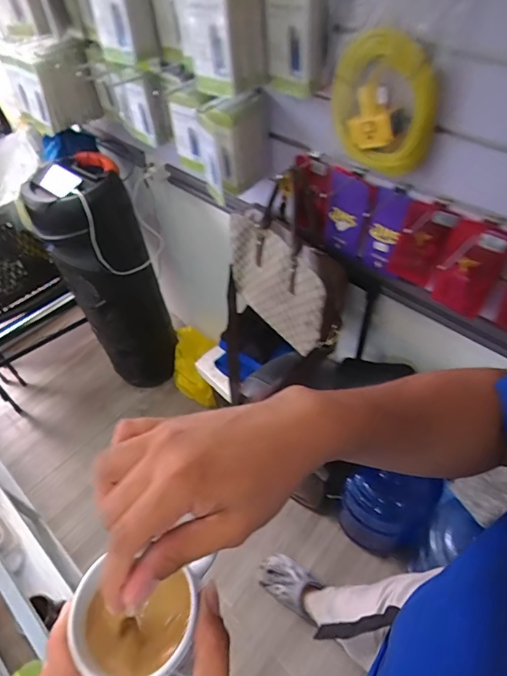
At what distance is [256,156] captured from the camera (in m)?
0.89

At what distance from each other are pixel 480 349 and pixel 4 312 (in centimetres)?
149.5

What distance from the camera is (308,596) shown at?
1147 millimetres

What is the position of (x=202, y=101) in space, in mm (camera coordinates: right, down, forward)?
(-89, -417, 752)

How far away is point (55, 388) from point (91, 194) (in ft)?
3.46

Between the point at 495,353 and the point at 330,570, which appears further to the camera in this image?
the point at 330,570

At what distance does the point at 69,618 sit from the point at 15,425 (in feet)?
5.30

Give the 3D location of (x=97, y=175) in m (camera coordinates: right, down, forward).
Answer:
(-0.415, -0.433, 1.133)

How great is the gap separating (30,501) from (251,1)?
1.63 meters

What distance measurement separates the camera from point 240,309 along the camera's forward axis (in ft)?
4.50

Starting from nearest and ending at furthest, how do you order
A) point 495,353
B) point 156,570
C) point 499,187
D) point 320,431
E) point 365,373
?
point 156,570 < point 320,431 < point 499,187 < point 495,353 < point 365,373

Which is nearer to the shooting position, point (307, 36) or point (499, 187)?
point (307, 36)

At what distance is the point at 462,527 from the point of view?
970 mm

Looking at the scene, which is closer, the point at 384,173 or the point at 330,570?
the point at 384,173

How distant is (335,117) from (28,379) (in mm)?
1621

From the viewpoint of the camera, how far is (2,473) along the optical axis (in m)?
1.54

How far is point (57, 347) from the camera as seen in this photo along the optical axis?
176.3 centimetres

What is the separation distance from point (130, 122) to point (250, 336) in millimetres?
636

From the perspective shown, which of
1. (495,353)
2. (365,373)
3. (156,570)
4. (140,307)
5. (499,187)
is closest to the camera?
(156,570)

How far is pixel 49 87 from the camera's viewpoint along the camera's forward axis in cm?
100.6

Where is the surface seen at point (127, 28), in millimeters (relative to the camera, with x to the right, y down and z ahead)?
(-221, -542, 747)

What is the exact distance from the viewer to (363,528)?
3.869ft

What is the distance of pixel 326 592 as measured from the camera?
1.13 m
